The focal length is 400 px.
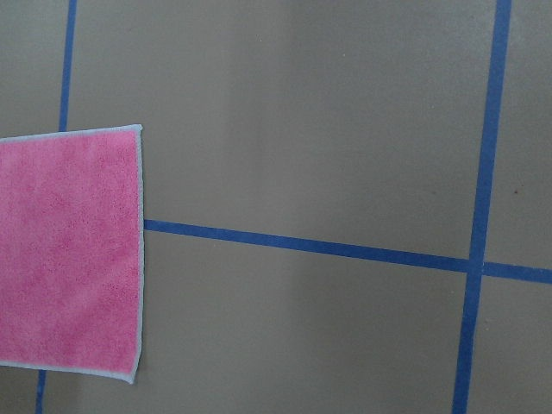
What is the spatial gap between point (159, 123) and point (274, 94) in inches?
4.56

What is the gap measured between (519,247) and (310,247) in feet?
0.501

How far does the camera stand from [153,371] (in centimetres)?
37.4

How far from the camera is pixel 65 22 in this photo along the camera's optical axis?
41.4cm

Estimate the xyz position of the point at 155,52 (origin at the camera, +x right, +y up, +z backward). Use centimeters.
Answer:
(-11.5, 14.7, -38.0)

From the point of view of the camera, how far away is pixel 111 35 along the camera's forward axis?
0.395 meters

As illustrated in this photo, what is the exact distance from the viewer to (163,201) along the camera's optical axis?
375 mm

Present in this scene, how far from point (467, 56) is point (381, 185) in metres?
0.113

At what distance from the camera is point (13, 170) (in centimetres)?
43.2

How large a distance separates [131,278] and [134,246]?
0.031 metres

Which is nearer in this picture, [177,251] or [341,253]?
[341,253]

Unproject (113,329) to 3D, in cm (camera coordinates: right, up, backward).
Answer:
(-15.8, -12.1, -38.6)

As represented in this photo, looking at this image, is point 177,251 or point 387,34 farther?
point 177,251

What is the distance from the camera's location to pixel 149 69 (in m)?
0.381

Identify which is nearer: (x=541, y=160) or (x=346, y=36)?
(x=541, y=160)

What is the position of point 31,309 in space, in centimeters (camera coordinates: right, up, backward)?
(-25.6, -10.9, -41.6)

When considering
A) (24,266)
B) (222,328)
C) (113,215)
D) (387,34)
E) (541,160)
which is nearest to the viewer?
(541,160)

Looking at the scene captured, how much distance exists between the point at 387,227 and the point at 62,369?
1.159ft

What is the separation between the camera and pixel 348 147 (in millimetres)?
322

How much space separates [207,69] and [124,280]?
0.215 m

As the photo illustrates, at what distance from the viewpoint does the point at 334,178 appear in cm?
32.6

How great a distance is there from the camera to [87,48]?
404 mm

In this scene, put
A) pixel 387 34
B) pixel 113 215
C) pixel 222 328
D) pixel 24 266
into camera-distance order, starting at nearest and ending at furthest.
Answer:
pixel 387 34 < pixel 222 328 < pixel 113 215 < pixel 24 266
